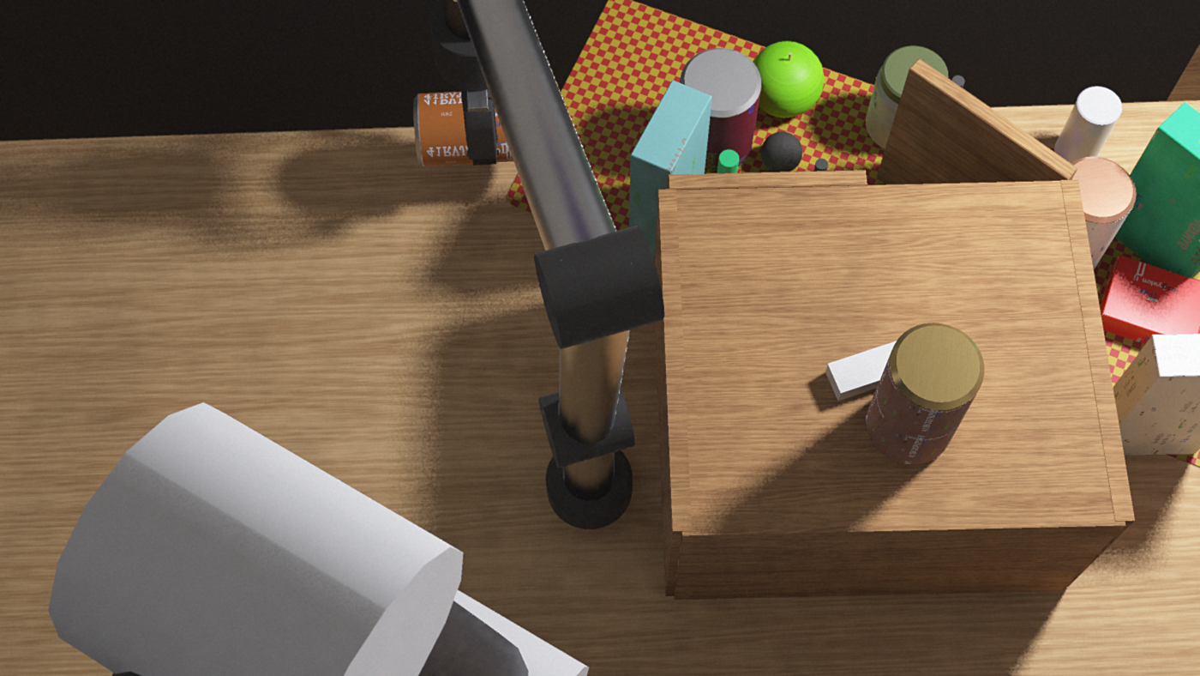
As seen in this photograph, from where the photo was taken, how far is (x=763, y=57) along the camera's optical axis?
1.499 metres

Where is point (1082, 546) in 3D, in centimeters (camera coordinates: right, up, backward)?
(37.4, -16.1, -122.3)

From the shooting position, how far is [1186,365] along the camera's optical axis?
1.231 meters

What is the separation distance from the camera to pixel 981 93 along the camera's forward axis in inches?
82.97

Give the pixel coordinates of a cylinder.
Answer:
[1089,124]

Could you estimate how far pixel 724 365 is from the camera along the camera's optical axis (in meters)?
1.231

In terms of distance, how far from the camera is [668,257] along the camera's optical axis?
126.9 cm

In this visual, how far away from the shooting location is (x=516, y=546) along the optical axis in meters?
1.370

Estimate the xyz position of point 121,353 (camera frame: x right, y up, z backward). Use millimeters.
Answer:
(-440, -14, -1448)

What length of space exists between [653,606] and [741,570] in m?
0.113

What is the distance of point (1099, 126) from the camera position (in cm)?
144.0

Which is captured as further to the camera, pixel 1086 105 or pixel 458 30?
pixel 1086 105

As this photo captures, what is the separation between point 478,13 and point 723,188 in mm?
306

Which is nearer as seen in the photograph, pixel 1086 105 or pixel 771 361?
pixel 771 361

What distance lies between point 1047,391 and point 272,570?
2.641 ft

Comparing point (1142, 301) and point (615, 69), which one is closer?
point (1142, 301)

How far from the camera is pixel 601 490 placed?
1.332 m

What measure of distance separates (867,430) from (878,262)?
14.8 cm
